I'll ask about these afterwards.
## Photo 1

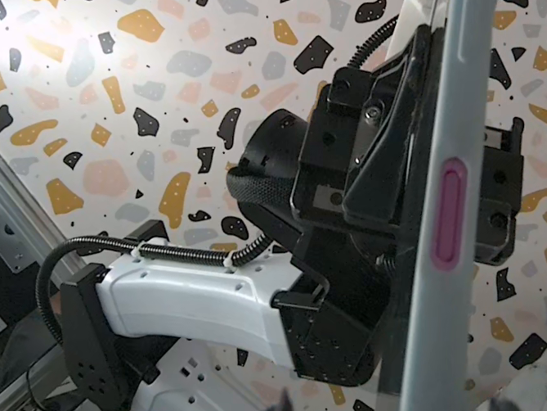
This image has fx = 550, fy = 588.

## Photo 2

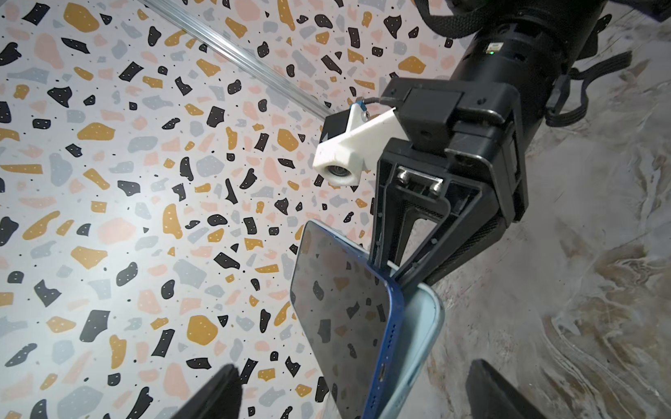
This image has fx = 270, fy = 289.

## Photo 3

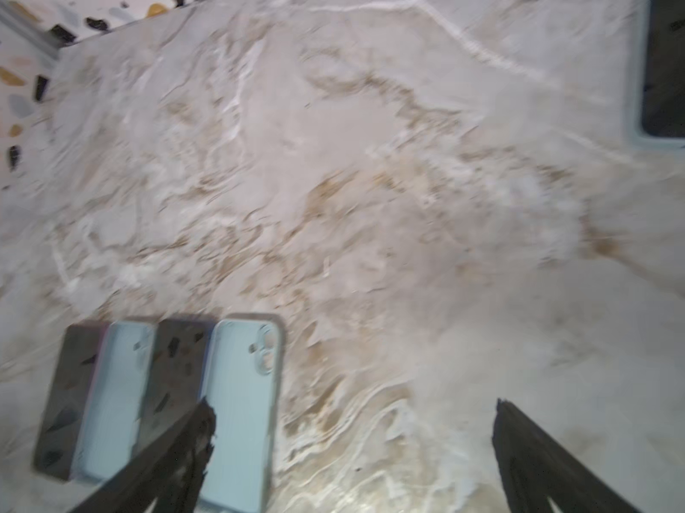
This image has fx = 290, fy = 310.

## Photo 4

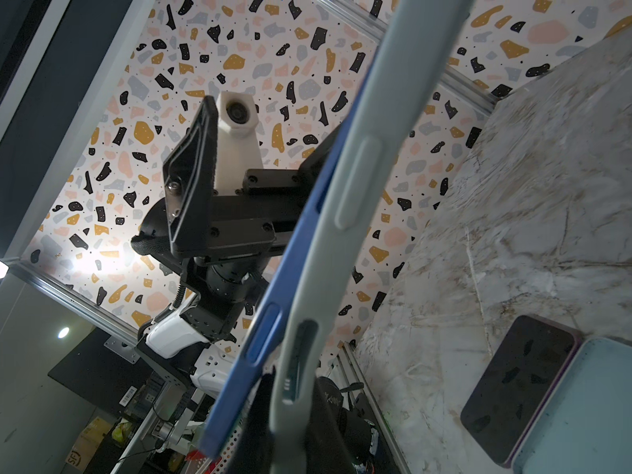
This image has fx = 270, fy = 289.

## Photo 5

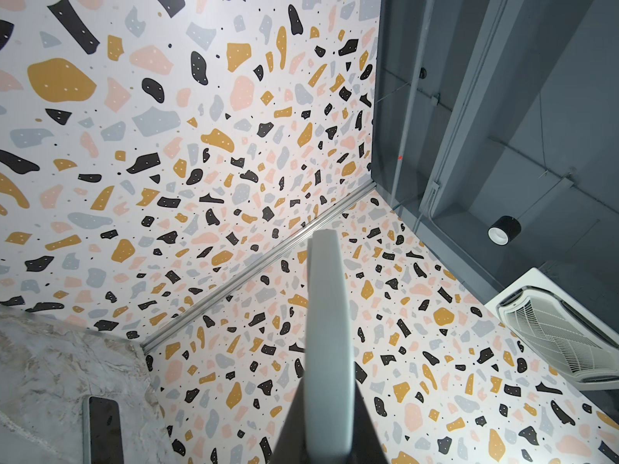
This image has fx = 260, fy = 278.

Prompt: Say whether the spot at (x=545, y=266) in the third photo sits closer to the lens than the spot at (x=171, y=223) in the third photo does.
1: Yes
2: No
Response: 1

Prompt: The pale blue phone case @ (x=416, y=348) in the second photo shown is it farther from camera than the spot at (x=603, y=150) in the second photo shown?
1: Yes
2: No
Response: 2

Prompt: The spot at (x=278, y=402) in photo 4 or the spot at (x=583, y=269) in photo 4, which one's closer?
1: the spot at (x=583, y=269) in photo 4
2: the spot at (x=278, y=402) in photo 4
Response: 2

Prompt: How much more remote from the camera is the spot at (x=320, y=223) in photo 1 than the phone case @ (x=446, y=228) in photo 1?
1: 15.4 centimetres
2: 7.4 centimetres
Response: 1

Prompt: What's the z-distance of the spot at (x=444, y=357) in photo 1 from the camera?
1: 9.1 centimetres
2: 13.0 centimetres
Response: 1

